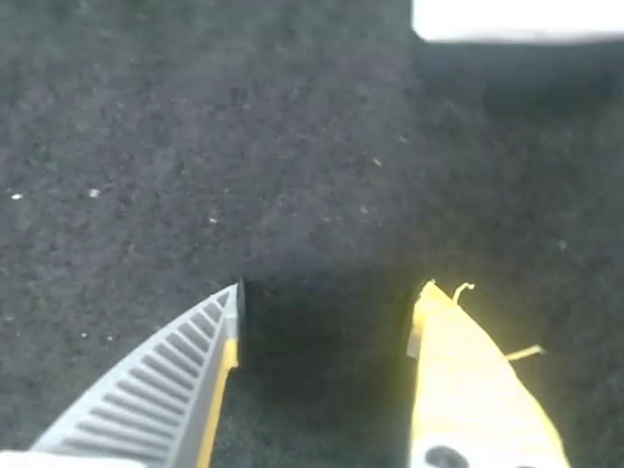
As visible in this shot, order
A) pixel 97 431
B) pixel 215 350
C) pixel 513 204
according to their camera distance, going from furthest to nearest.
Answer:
pixel 513 204 > pixel 215 350 > pixel 97 431

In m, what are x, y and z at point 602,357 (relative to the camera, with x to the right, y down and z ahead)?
(0.075, 0.032, 0.134)

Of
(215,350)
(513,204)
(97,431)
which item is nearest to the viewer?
(97,431)

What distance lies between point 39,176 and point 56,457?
0.204 feet

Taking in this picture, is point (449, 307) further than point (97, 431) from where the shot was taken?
Yes

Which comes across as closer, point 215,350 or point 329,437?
point 215,350

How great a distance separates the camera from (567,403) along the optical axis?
134 mm

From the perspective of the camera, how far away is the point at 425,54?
110 millimetres

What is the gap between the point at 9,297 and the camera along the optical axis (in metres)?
0.114

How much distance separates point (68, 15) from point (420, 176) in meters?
0.083

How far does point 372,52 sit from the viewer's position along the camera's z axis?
4.26 inches

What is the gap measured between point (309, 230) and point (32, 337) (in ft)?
0.232

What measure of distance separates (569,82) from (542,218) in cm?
3.2

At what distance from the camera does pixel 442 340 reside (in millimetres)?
104

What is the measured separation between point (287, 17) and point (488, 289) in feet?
0.262

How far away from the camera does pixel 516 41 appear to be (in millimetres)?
110

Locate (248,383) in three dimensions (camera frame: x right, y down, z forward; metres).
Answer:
(-0.016, 0.038, 0.128)

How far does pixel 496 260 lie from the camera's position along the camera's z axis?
0.126m

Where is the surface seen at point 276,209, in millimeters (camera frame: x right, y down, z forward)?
(-8, -6, 116)

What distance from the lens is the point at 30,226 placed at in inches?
4.34

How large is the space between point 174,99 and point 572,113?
0.295ft

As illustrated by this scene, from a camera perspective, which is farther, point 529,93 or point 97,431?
point 529,93

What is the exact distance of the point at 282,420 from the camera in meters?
0.132
